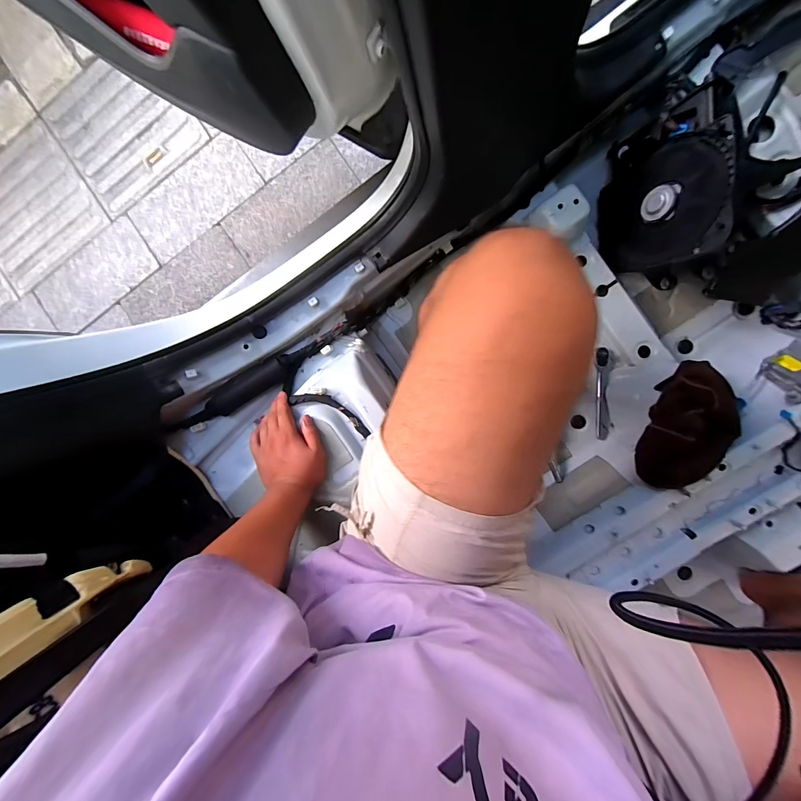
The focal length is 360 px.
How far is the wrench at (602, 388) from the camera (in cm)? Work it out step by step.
Edge pixels: (602, 347), (603, 440)
Physical span parallel to the image plane ≈ 19.5 cm
Span in pixels = √((603 - 602)² + (440 - 347)²) = 93 px
Distance from the camera = focal length × physical span / span in pixels = 360 × 19.5 / 93 = 75.5 cm
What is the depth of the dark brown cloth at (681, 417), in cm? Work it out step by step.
Edge pixels: (684, 361), (684, 488)
Physical span parallel to the image plane ≈ 22.4 cm
Span in pixels = 488 - 361 = 127 px
Distance from the camera = focal length × physical span / span in pixels = 360 × 22.4 / 127 = 63.5 cm
